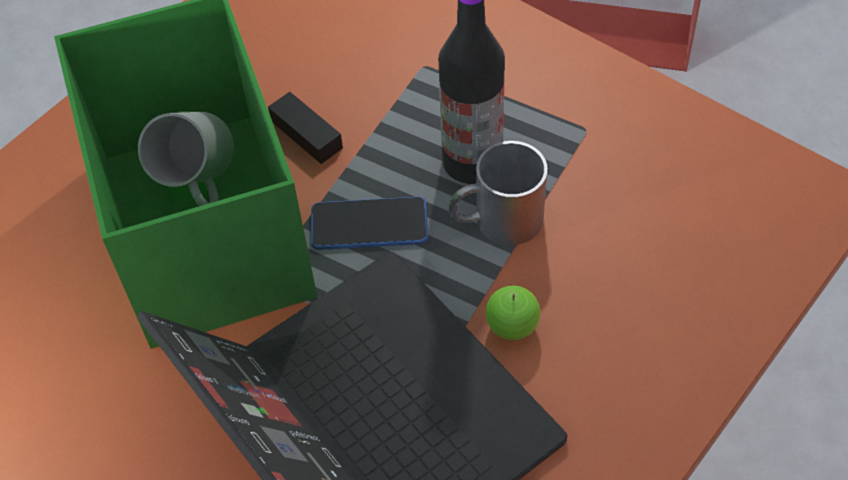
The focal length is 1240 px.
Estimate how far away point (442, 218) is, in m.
1.507
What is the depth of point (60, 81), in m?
2.766
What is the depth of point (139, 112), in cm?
153.4
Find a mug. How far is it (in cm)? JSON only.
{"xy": [507, 177], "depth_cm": 149.9}
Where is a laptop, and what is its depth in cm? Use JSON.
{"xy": [366, 389], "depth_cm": 136.2}
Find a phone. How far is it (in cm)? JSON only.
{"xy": [369, 223], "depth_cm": 149.6}
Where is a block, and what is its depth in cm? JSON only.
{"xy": [305, 127], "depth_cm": 156.2}
